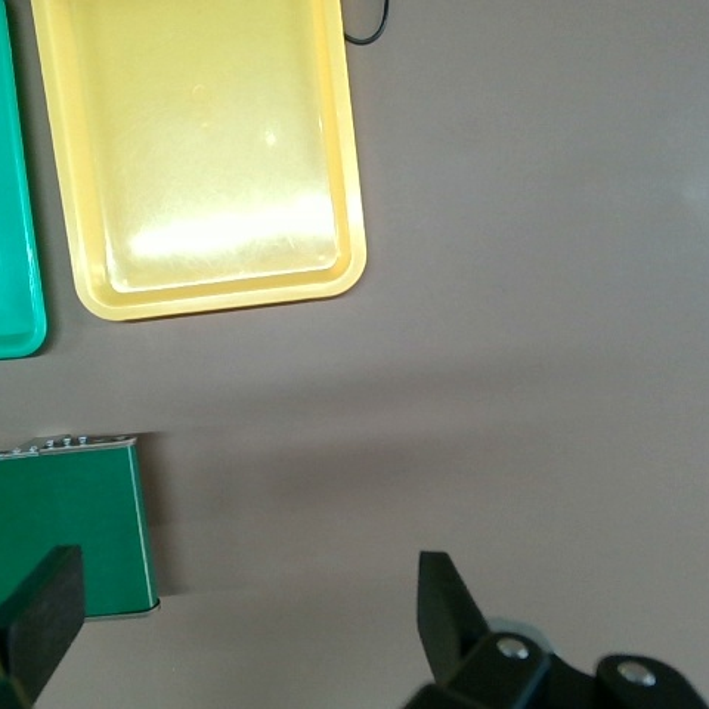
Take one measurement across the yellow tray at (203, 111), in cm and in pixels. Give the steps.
Physical span ~ 26.2 cm
Opposite edges: (58, 162), (351, 131)
Span in the image = sqrt((351 - 58)**2 + (162 - 131)**2) = 295 px
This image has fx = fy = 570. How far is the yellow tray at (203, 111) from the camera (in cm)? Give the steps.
Depth = focal length * physical span / span in the image = 570 * 26.2 / 295 = 50.6 cm
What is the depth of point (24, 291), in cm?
54.4
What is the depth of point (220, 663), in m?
0.579
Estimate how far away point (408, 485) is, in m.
0.554
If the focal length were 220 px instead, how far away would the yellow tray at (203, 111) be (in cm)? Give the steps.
Depth = focal length * physical span / span in the image = 220 * 26.2 / 295 = 19.5 cm
